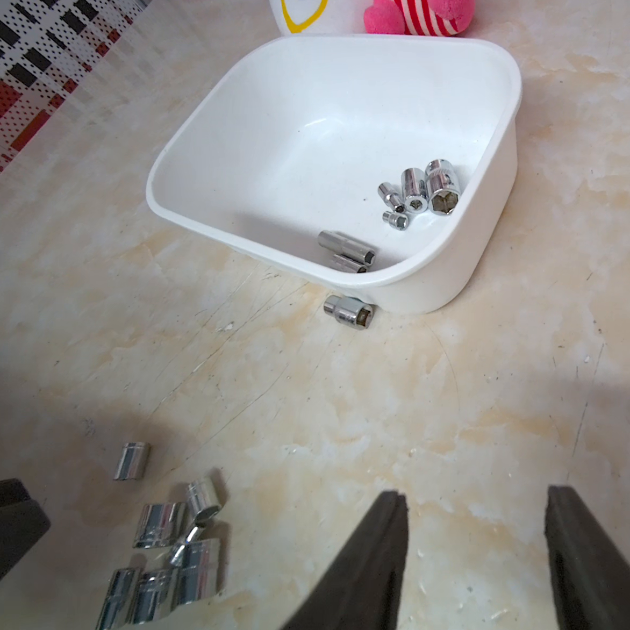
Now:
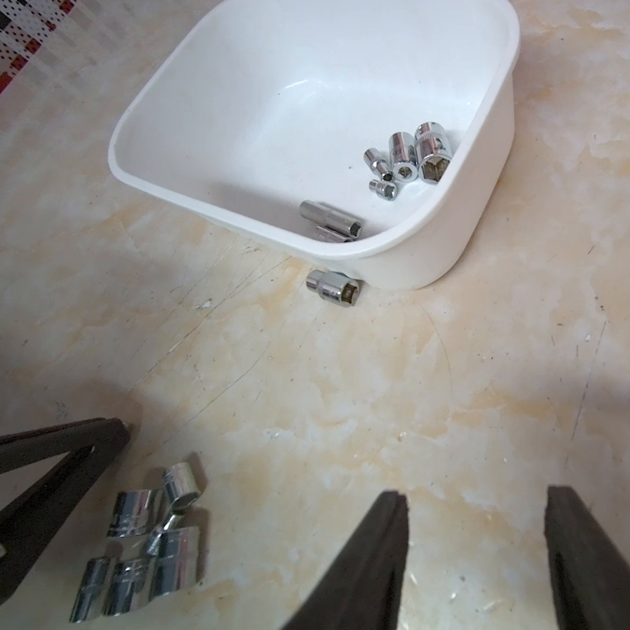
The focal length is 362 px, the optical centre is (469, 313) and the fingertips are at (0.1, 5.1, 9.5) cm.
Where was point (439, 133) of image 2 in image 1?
[448, 169]
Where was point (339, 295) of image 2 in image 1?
[354, 318]
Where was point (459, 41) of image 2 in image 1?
[466, 87]
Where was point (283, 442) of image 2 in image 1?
[299, 458]
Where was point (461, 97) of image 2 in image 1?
[467, 135]
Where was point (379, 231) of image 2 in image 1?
[393, 260]
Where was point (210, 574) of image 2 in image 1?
[229, 585]
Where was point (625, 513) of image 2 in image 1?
[624, 526]
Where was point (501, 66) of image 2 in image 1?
[505, 112]
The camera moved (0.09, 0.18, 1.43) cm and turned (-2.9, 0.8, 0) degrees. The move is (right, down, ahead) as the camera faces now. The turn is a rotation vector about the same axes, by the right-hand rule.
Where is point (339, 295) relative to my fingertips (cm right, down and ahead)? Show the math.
In image 1: (354, 318)
Lens distortion: small
Corrected for the turn = (354, 318) rotated by (2.9, -0.8, 0) degrees = (348, 300)
Parallax in x = 348 - 339 = 9 px, too small to triangulate
Estimated depth ≈ 21.2 cm
Right of the camera = (x - centre x) · depth / focal length = (339 - 469) · 21.2 / 362 = -7.6 cm
Down from the camera = (y - centre y) · depth / focal length = (295 - 313) · 21.2 / 362 = -1.1 cm
Offset = (right, down, depth) - fingertips = (-7.6, -1.1, 21.2) - (0.1, 5.1, 9.5) = (-7.7, -6.2, 11.7) cm
Between the fingers? no
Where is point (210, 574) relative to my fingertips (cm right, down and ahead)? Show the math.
In image 1: (229, 585)
Lens distortion: small
Corrected for the turn = (229, 585) rotated by (2.9, -0.8, 0) degrees = (230, 560)
Parallax in x = 230 - 210 = 20 px
Pixels from centre = 230 - 469 = -239 px
Depth = (focal length · move right - pixels from centre · move ahead) / parallax = (362 · 0.09 - (-239) · 1.43) / 20 = (32.58 - (-341.77)) / 20 = 374.35 / 20 = 18.7 cm
Right of the camera ≈ -13.4 cm
Down from the camera ≈ 12.6 cm
Offset = (right, down, depth) - fingertips = (-13.4, 12.6, 18.7) - (0.1, 5.1, 9.5) = (-13.5, 7.5, 9.2) cm
Between the fingers? no
